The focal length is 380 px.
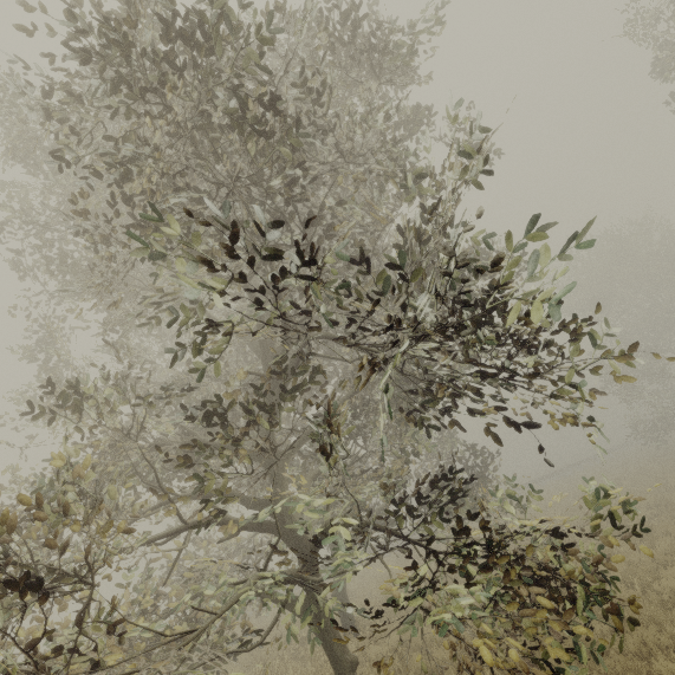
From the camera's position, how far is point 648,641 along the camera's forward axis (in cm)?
601

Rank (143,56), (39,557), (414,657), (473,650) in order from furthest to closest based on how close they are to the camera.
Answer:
(414,657)
(39,557)
(473,650)
(143,56)

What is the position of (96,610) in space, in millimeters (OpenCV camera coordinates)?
(-5589, 6332, 9124)

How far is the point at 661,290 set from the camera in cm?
2680

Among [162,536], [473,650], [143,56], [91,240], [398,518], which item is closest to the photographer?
[143,56]

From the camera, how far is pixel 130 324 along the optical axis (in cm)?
1064

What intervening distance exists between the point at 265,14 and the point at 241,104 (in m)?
1.64

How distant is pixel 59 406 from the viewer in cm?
524

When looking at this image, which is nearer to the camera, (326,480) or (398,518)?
(326,480)

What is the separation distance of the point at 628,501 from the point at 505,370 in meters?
2.29

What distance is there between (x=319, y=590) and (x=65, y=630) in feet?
14.5

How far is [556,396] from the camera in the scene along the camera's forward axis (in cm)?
383

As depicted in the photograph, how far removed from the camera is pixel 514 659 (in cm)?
349

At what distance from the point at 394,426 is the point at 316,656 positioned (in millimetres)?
6513

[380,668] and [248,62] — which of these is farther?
[380,668]

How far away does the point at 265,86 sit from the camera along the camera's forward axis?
365 centimetres

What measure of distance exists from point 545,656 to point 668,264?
103 ft

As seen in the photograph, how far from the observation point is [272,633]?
48.6ft

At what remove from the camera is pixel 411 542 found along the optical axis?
5493mm

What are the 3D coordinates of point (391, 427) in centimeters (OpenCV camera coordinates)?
(133, 216, 922)

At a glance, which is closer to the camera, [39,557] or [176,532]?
[176,532]

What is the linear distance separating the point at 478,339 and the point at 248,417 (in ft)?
10.3
